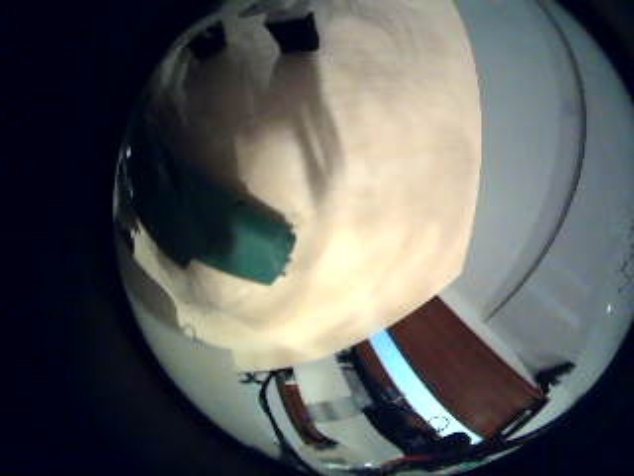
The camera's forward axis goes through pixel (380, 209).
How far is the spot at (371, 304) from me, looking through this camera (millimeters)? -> roughly 155mm
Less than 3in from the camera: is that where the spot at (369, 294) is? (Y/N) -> N
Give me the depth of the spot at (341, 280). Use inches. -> roughly 4.7in
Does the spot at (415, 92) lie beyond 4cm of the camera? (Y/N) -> Y
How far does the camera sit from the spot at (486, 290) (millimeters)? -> roughly 824mm
